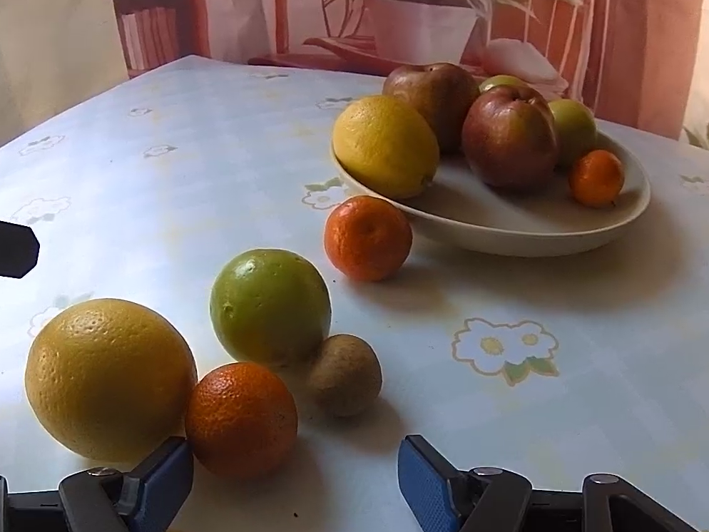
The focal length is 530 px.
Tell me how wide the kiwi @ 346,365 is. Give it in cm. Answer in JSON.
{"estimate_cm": 2.5}
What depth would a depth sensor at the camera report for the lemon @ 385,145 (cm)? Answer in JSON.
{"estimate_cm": 25.9}
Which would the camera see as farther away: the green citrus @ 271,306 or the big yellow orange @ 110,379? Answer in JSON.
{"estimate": "green citrus"}
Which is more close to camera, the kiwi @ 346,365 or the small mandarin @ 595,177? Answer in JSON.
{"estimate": "kiwi"}
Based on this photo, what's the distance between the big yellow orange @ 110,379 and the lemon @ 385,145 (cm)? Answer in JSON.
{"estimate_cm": 18.3}
